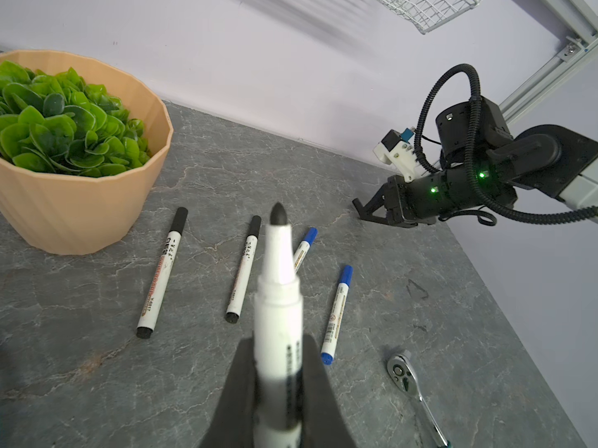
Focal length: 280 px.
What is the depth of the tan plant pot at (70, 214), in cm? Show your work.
Actual size: about 14.2 cm
Edge pixels: (8, 221), (87, 57)
Size in pixels = sqrt((87 - 8)^2 + (221 - 57)^2) = 182 px
Depth = focal length * actual size / size in pixels = 280 * 14.2 / 182 = 21.8 cm
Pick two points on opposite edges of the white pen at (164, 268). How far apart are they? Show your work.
Actual size: about 13.7 cm
Edge pixels: (142, 338), (185, 208)
Size in pixels = sqrt((185 - 142)^2 + (338 - 208)^2) = 137 px
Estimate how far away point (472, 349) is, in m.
0.441
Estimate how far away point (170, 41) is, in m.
0.428
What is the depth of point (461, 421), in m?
0.348
